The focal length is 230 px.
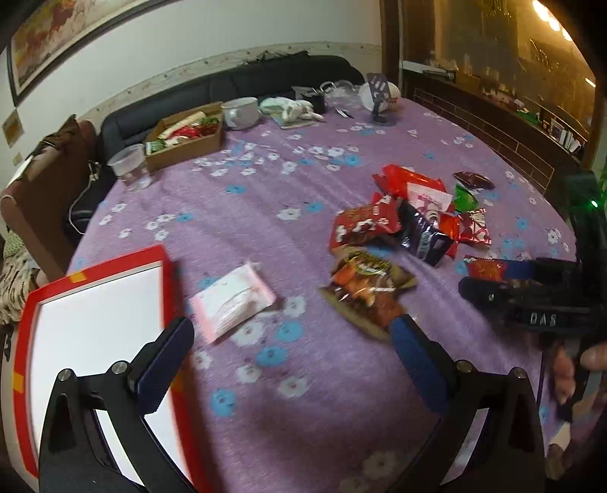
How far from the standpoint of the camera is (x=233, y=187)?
32.2 cm

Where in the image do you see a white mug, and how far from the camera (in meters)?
(242, 112), 0.456 meters

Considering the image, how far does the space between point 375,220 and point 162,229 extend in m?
0.260

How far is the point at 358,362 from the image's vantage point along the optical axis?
0.157 metres

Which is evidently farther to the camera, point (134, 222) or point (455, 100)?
point (455, 100)

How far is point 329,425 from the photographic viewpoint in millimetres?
125

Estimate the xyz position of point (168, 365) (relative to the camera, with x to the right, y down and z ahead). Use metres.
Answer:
(-0.051, 0.048, 0.078)

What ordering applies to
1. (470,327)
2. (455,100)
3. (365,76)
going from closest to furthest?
(470,327) < (455,100) < (365,76)

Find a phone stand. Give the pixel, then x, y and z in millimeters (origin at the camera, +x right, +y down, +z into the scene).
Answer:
[379, 99], at (208, -354, 442)

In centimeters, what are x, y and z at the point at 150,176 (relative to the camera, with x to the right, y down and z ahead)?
(-28.0, -14.3, 38.7)

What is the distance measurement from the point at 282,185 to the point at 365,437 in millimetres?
302

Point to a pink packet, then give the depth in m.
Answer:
(231,303), 0.185 m

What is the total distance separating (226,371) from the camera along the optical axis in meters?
0.159

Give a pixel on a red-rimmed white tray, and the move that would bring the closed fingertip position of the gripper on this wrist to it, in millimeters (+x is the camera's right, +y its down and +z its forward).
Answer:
(98, 315), offset (-212, 38, 54)

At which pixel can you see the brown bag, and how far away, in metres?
(364, 288), 0.163 metres

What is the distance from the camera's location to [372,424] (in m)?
0.121

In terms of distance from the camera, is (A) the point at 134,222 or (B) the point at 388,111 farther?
(B) the point at 388,111

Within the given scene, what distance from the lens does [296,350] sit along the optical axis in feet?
0.554

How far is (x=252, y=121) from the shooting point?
1.596 feet

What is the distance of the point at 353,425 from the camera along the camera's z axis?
0.405 feet

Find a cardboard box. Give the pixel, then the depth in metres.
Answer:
(185, 144), 0.395 metres

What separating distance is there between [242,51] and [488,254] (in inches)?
70.40

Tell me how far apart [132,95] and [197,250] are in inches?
68.77
